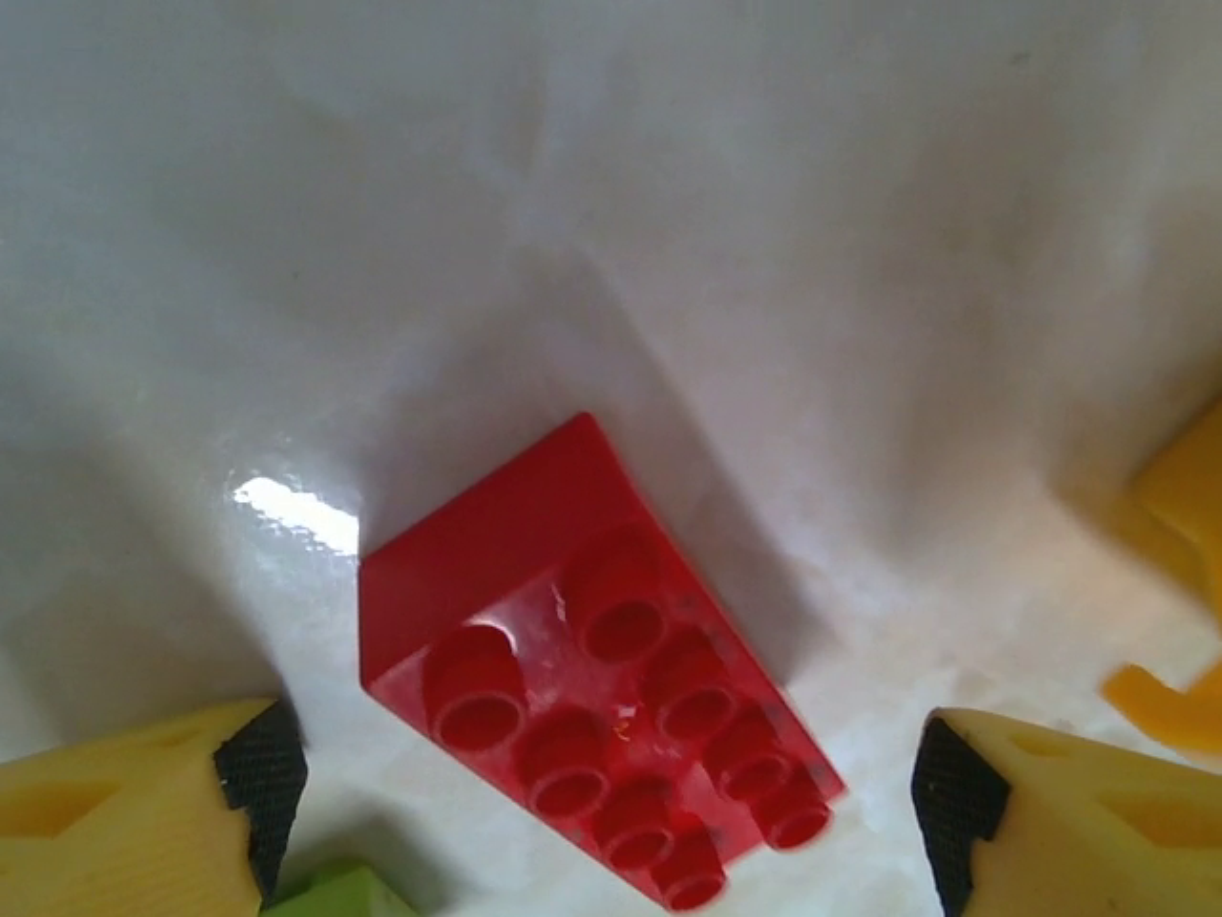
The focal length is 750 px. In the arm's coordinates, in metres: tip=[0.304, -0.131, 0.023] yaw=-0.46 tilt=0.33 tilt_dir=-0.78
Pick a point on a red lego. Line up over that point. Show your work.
Red lego: at (604, 736)
Where the gripper would land: (604, 739)
Offset right in the picture ≈ -0.003 m
Offset up in the picture ≈ 0.012 m
Picture right, in the arm's axes = (cos(yaw), sin(yaw)) = (cos(-0.46), sin(-0.46)) = (0.896, -0.444)
Picture up, in the arm's axes = (-sin(yaw), cos(yaw)) = (0.444, 0.896)
Move = offset right × picture right + offset up × picture up = -0.003 × (0.896, -0.444) + 0.012 × (0.444, 0.896) = (0.003, 0.012) m
New position = tip + move = (0.304, -0.131) + (0.003, 0.012) = (0.307, -0.119) m
Length of the move = √(0.003² + 0.012²) = 0.012 m
Lined up before the move (within 0.02 m)? 0.012 < 0.02, so yes
